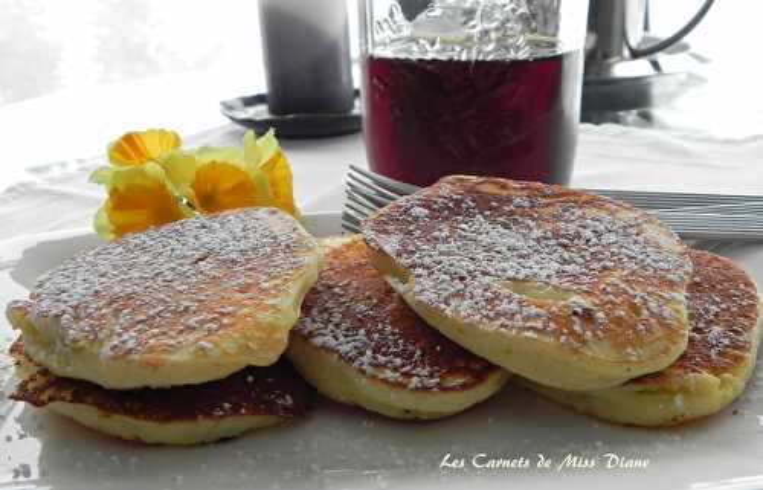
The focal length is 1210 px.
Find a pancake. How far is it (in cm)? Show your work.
Location: (537, 277)
Edge pixels: (363, 225), (687, 322)
Size in the image = √((687 − 363)² + (322 − 225)²) = 338 px
Physical size ≈ 9.7 cm
Distance = focal length × physical size ÷ size in the image = 1210 × 9.7 ÷ 338 = 34.7 cm
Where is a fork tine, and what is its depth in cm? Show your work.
Location: (386, 182)
Edge pixels: (350, 168), (415, 191)
Size in the image = √((415 − 350)² + (191 − 168)²) = 69 px
Physical size ≈ 2.6 cm
Distance = focal length × physical size ÷ size in the image = 1210 × 2.6 ÷ 69 = 45.6 cm
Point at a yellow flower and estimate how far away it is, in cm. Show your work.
Location: (234, 176)
Edge pixels: (167, 173), (290, 177)
Size in the image = √((290 − 167)² + (177 − 173)²) = 123 px
Physical size ≈ 4.6 cm
Distance = focal length × physical size ÷ size in the image = 1210 × 4.6 ÷ 123 = 45.3 cm
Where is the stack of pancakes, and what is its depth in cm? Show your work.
Location: (173, 330)
Edge pixels: (17, 373), (313, 281)
Size in the image = √((313 − 17)² + (373 − 281)²) = 310 px
Physical size ≈ 8.7 cm
Distance = focal length × physical size ÷ size in the image = 1210 × 8.7 ÷ 310 = 34.0 cm
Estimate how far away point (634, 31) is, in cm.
63.2
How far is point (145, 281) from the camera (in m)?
0.352
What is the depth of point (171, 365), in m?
0.322
